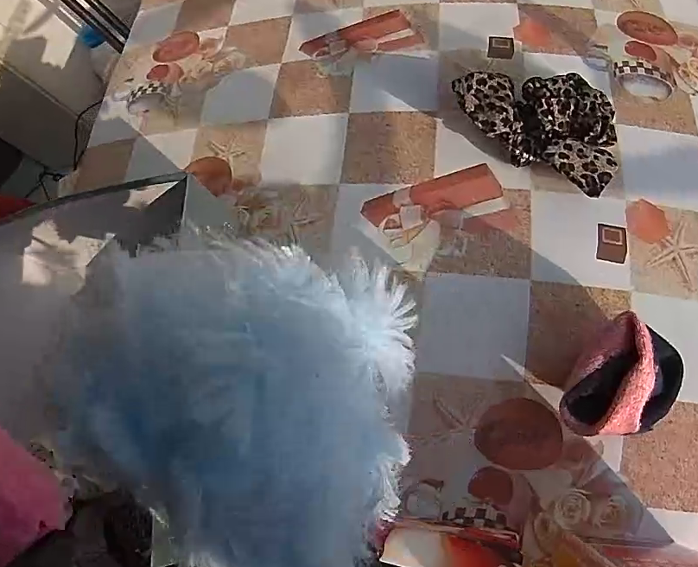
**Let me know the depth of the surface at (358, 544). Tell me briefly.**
8.6 cm from the camera.

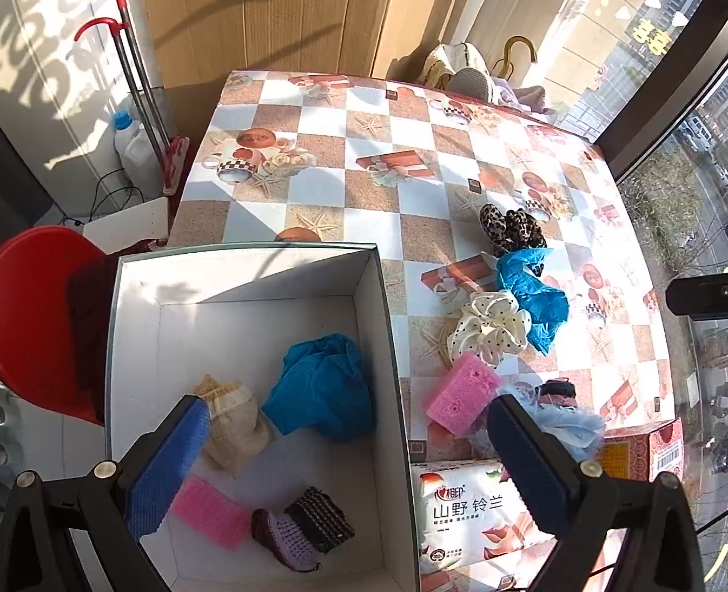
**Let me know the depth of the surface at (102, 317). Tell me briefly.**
45.9 cm from the camera.

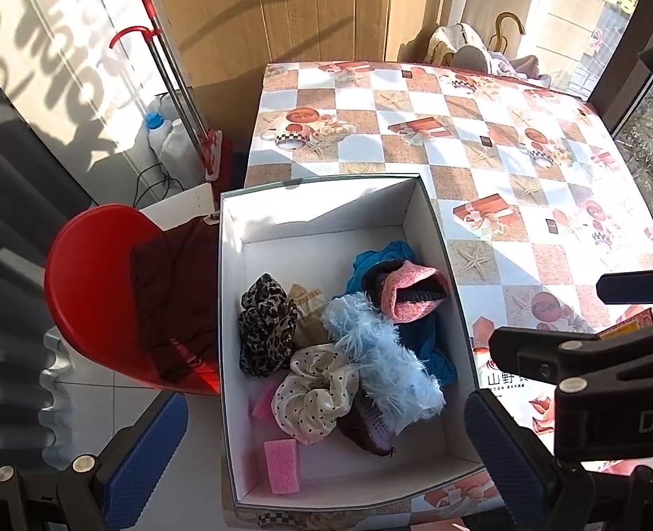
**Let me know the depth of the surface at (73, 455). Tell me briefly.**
71.9 cm from the camera.

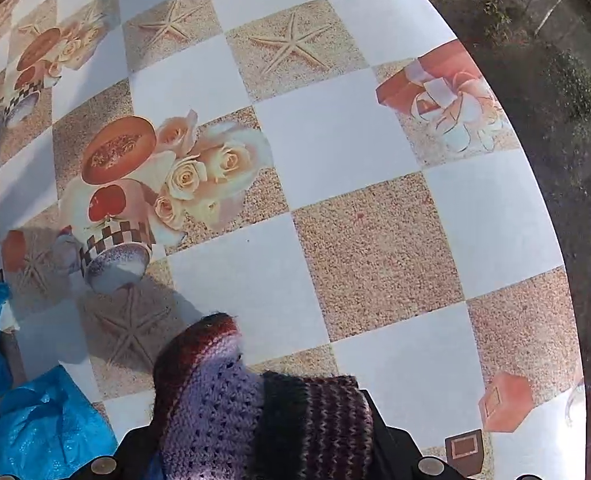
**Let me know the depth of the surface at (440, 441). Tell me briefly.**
15.8 cm from the camera.

